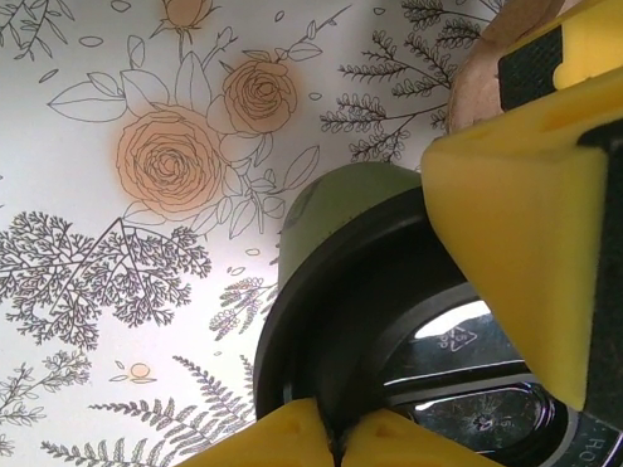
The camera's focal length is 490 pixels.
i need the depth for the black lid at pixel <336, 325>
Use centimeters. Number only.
8.4
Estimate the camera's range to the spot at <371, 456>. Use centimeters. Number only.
7.0
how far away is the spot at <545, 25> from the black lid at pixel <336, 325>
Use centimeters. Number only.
9.7
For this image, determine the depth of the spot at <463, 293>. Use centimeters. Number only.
7.7
